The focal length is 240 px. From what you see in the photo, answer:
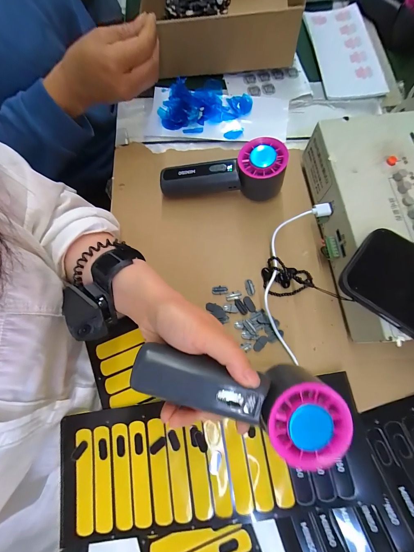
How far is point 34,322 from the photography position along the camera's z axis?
0.649 ft

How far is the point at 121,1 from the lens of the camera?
49.3 centimetres

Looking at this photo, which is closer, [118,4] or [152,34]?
[152,34]

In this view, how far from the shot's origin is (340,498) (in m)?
0.23

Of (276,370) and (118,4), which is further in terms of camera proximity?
(118,4)

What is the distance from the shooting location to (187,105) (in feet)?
1.14

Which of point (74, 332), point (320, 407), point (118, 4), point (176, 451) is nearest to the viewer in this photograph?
point (320, 407)

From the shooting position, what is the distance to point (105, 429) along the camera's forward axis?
0.852ft

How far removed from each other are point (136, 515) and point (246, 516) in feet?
0.35

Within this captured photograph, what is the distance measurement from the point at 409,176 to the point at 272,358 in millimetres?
248

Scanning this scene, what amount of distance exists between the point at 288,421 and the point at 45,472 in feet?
0.81

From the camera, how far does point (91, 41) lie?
0.909 ft

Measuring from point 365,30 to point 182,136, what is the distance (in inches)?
14.98

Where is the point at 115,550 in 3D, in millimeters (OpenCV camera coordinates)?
(-86, 259, 232)

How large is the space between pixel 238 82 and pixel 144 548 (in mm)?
611

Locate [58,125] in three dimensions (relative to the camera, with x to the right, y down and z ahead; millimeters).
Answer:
(-203, -206, 335)

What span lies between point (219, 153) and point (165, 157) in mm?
79

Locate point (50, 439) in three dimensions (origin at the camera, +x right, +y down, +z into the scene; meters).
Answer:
(-0.150, 0.157, 0.235)

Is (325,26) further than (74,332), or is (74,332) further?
(325,26)

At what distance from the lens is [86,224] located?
26.4 centimetres

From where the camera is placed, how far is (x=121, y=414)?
0.858 feet

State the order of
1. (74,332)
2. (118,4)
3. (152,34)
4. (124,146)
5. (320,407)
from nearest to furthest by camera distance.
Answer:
1. (320,407)
2. (74,332)
3. (152,34)
4. (124,146)
5. (118,4)

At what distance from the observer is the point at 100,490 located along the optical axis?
9.68 inches
